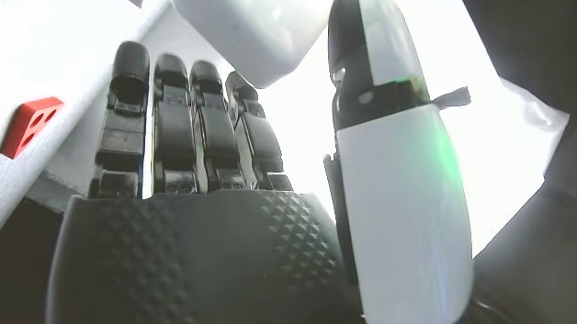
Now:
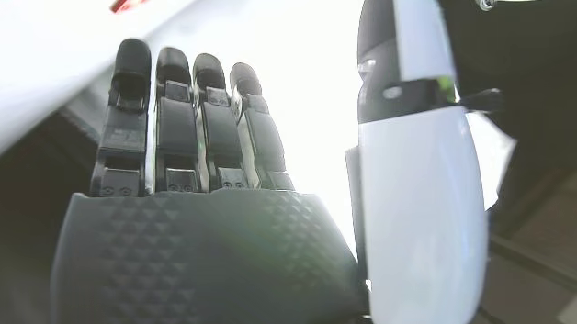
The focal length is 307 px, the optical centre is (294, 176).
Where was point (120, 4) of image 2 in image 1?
[15, 144]
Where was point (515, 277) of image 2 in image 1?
[557, 220]
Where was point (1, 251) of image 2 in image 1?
out of view
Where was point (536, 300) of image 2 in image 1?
out of view
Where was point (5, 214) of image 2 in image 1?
[10, 308]
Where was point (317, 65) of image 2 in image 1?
[317, 77]
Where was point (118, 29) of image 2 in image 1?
[42, 135]
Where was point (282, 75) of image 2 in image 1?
[275, 100]
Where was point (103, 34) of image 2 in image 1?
[22, 155]
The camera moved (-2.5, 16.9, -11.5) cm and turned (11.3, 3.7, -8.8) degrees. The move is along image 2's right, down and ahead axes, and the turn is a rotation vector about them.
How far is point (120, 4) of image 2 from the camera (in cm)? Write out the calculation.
Same point in image 1: (15, 144)
Lens distortion: too large to triangulate
Depth ≈ 31.7 cm
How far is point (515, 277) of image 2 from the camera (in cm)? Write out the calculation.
Same point in image 1: (557, 220)
Lens distortion: too large to triangulate
Depth ≈ 162.0 cm
